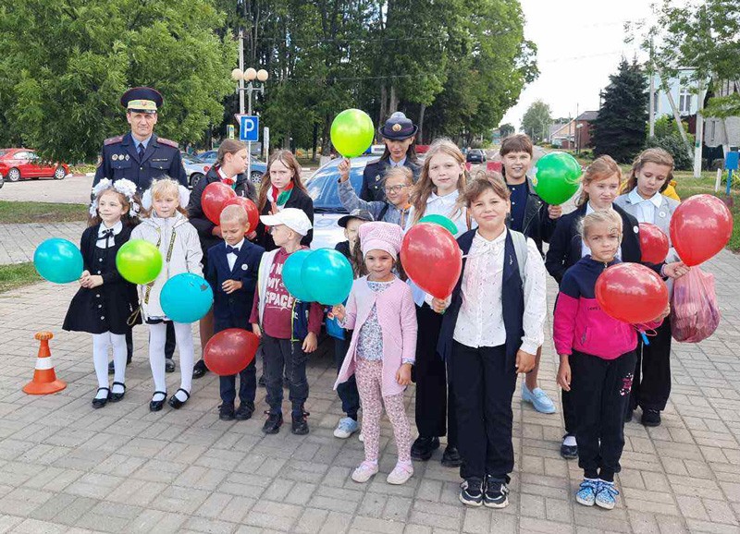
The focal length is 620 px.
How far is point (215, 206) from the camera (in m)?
4.898
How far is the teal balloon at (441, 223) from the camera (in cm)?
369.2
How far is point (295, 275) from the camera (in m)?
3.834
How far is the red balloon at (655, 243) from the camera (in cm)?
390.8
